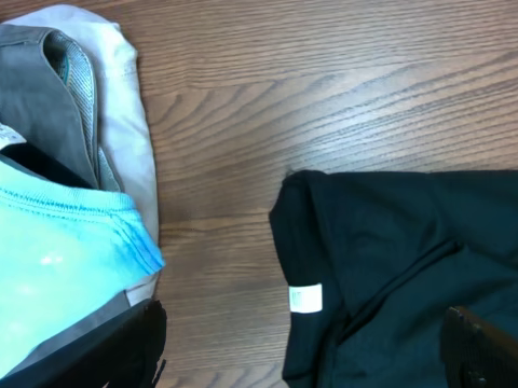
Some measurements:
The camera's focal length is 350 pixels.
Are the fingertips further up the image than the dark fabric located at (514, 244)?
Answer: No.
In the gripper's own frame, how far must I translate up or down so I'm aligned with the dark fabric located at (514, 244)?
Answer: Down by 12.2 centimetres.
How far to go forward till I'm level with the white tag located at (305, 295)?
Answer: Approx. 19.2 centimetres.
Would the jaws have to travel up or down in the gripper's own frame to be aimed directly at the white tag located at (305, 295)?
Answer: Down.
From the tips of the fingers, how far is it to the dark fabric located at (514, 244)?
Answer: Approx. 32.2 centimetres.
